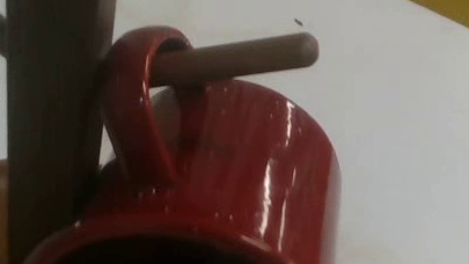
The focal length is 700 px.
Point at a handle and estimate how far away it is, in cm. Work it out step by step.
Location: (144, 155)
Edge pixels: (133, 185), (150, 28)
Size in the image = sqrt((150 - 133)^2 + (185 - 28)^2) = 158 px
Real size: about 4.8 cm
Depth = focal length * real size / size in the image = 700 * 4.8 / 158 = 21.3 cm
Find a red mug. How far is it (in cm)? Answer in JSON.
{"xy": [218, 192], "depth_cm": 20.3}
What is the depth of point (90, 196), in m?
0.237
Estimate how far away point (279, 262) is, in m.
0.193
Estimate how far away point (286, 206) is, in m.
0.211
